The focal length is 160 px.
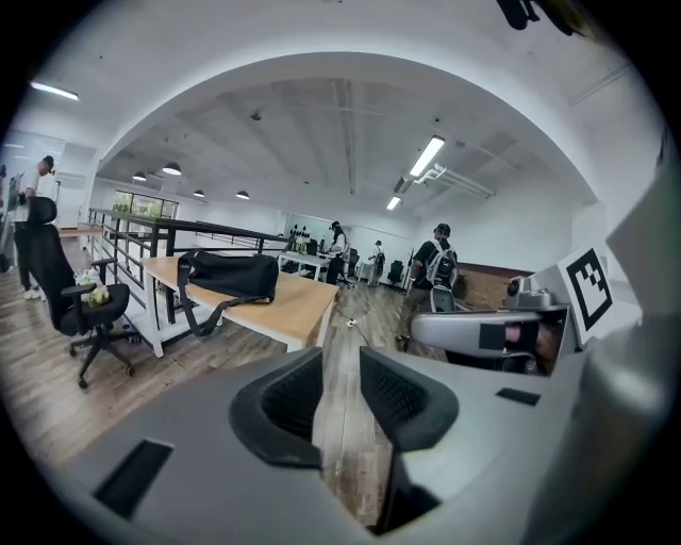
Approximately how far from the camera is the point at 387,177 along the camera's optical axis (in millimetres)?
4170

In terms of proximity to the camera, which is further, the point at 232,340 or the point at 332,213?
the point at 332,213

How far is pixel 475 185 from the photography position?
2157 mm

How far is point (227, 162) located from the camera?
4.452 m

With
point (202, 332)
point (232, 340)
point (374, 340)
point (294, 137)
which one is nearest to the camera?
point (202, 332)

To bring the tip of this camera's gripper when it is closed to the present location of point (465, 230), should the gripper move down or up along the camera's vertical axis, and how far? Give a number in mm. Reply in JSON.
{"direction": "up", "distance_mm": 928}

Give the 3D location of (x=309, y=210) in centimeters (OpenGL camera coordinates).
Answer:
(-128.2, 238.5, -606.6)

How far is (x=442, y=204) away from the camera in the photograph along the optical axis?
400.8 centimetres

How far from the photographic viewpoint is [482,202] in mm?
2436

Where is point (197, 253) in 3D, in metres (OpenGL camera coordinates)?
(-0.644, 0.074, -0.574)

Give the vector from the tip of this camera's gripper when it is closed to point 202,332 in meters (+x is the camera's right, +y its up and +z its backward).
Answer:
(-0.560, -0.195, -0.387)

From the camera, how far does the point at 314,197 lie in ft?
19.682

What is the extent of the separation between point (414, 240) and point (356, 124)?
437.2 cm

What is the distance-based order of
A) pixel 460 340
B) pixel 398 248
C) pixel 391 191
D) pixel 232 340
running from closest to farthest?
pixel 460 340 → pixel 232 340 → pixel 391 191 → pixel 398 248

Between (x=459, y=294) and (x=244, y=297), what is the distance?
355.3 centimetres

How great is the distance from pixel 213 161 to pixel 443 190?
294.45 inches

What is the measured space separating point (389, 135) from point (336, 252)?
259.4 cm

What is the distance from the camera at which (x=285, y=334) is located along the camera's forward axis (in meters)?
0.496

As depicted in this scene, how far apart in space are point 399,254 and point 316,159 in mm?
4281

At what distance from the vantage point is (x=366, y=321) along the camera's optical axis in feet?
8.401

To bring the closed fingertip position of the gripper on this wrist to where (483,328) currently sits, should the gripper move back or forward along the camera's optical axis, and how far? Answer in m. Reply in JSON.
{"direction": "back", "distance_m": 0.024}

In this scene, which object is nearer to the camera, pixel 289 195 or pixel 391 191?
pixel 391 191

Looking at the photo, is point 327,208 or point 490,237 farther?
point 327,208

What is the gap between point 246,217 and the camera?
590.9 centimetres

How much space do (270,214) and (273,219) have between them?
0.886ft

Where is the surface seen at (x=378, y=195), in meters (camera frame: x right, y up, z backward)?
(1.398, 2.856, -5.694)

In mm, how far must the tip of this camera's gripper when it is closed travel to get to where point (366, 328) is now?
2403
